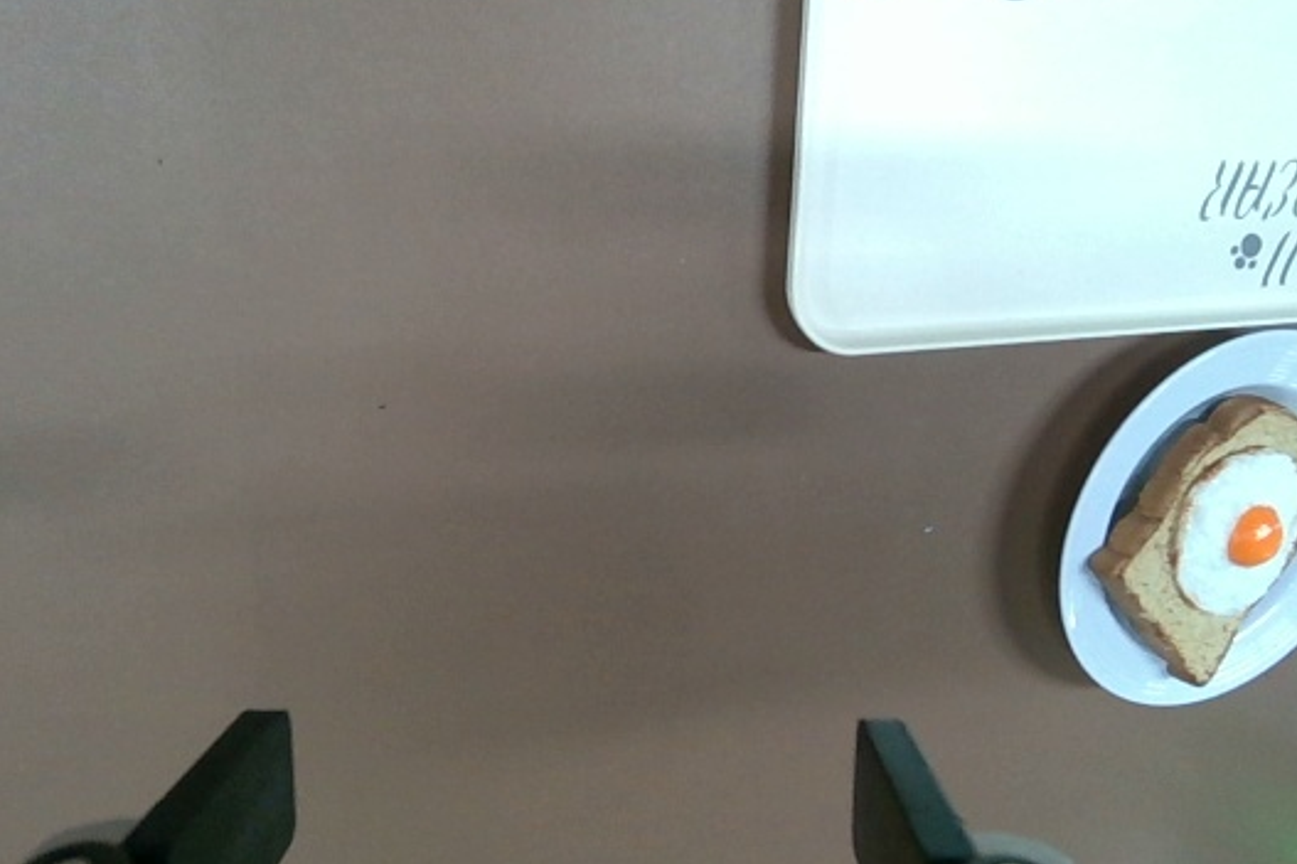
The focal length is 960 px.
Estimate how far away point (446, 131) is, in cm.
36.8
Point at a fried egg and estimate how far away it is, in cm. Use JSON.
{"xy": [1236, 532], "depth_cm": 48.5}
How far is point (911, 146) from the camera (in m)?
0.423
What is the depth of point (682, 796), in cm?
49.8
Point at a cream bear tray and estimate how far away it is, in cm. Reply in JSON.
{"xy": [1106, 99], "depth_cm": 44.4}
